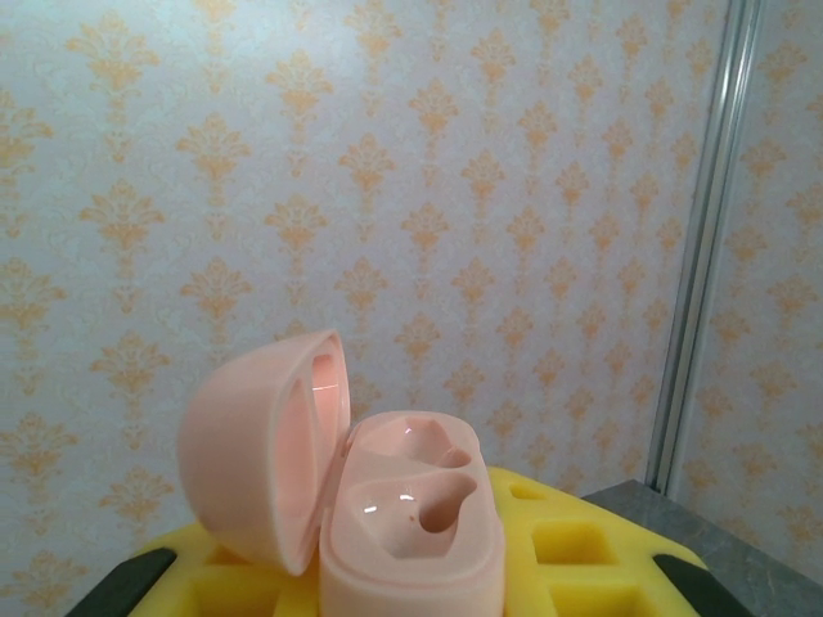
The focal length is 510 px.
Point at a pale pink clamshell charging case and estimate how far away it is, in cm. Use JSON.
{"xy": [392, 495], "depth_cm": 6.5}
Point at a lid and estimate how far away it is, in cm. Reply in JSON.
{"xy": [264, 427], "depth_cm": 5.1}
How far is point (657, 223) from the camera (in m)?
0.736
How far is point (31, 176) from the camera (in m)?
0.371
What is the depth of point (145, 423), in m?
0.446
